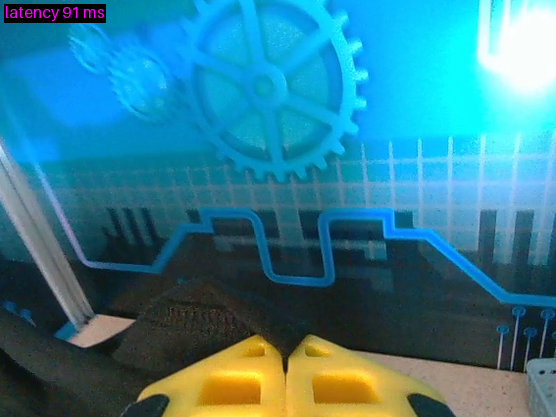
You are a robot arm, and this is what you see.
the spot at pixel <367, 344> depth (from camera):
696 mm
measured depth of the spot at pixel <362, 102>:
502 mm
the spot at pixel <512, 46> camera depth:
415 mm
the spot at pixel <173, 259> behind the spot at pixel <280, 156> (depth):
191 mm
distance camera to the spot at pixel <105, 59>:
606 mm
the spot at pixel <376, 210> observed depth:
568 mm
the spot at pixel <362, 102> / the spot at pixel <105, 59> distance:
410 mm
